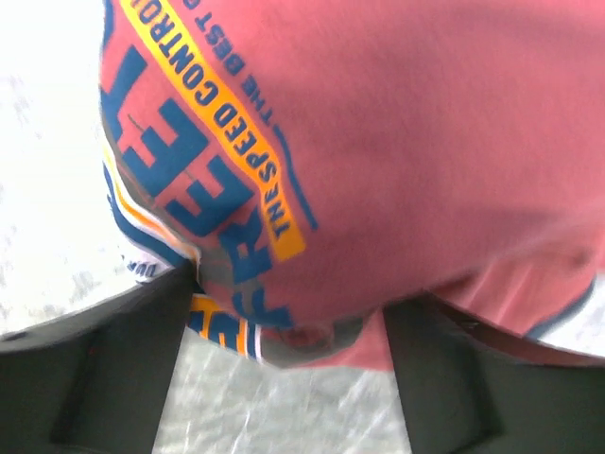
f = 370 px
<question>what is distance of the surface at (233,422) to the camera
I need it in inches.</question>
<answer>roughly 8.4 inches</answer>
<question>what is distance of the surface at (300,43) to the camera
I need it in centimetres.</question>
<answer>roughly 12.3 centimetres</answer>
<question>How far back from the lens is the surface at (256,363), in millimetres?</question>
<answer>roughly 199 millimetres</answer>
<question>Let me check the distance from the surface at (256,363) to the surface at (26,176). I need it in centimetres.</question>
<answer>roughly 13.7 centimetres</answer>
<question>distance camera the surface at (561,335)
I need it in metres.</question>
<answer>roughly 0.226 metres</answer>
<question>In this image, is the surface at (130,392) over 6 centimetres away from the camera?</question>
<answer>yes</answer>
